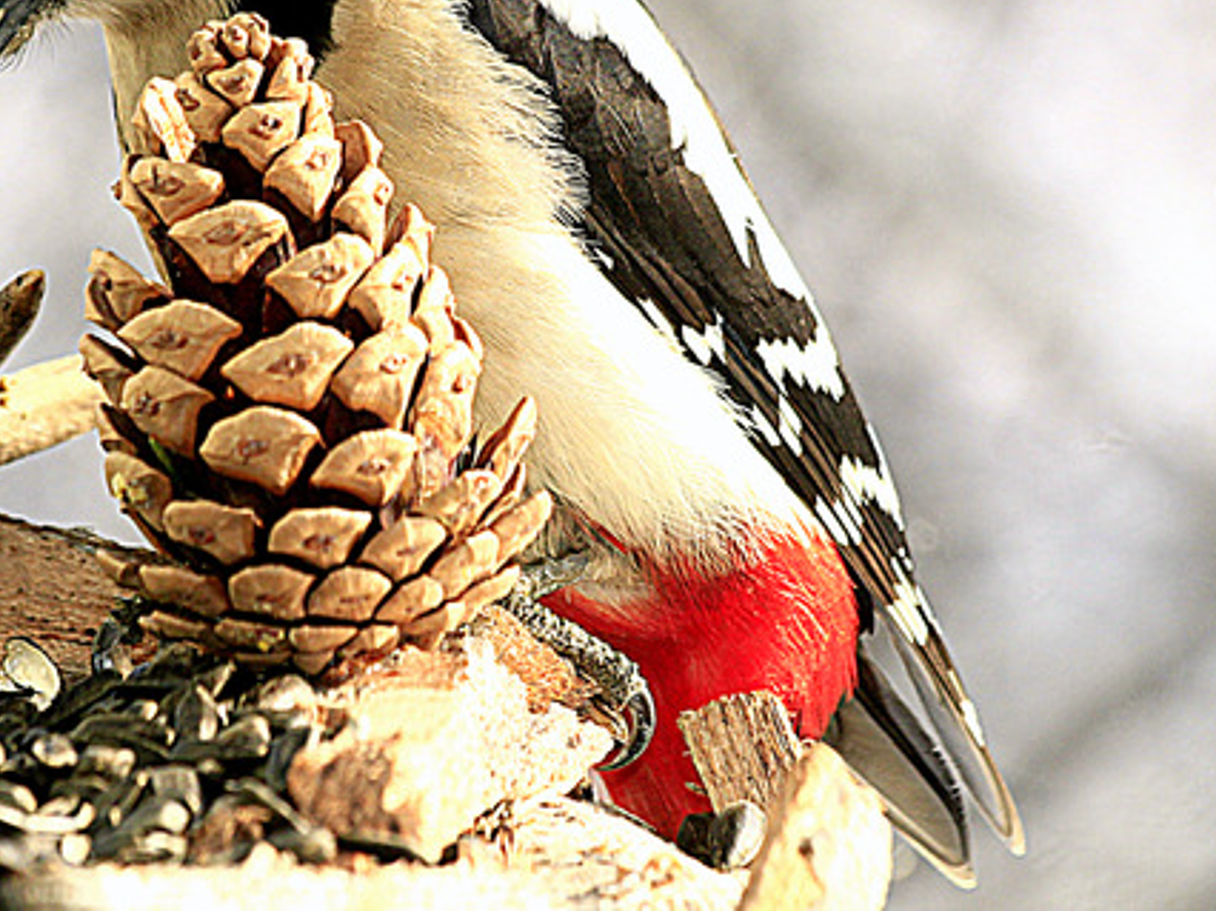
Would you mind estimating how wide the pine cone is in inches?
1.8 in.
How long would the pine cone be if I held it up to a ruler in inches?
3.0 in.
